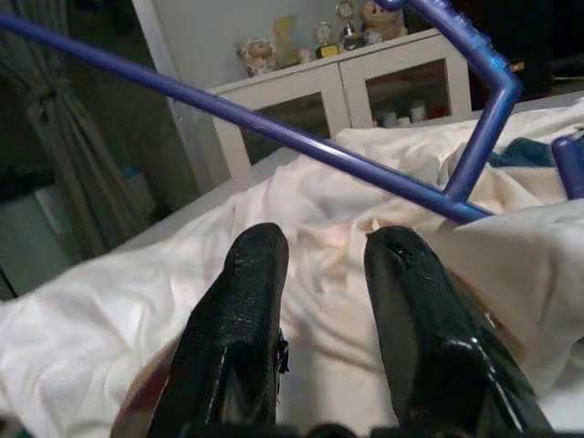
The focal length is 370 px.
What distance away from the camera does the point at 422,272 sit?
7.2 centimetres

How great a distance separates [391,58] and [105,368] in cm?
101.4

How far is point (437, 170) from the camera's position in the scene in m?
0.39

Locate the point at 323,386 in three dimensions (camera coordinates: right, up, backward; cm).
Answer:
(1.0, -6.5, -14.6)

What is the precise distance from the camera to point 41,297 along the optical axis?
289 millimetres

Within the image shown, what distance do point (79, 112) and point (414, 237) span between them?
1342mm

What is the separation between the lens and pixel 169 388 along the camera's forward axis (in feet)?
0.19

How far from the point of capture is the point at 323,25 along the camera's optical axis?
1.24 metres

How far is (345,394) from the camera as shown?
14.1 cm

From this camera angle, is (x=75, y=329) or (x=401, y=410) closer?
(x=401, y=410)

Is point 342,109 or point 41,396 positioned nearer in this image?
point 41,396

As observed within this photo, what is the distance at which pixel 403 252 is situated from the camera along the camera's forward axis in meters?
0.08

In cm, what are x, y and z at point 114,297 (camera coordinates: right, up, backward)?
(-13.7, -5.7, -27.5)

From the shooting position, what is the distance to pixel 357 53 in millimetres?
989

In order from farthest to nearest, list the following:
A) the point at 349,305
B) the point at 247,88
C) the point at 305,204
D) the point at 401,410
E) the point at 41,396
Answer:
the point at 247,88, the point at 305,204, the point at 41,396, the point at 349,305, the point at 401,410

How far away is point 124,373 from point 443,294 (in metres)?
0.20

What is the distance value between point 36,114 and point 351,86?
96.2 centimetres

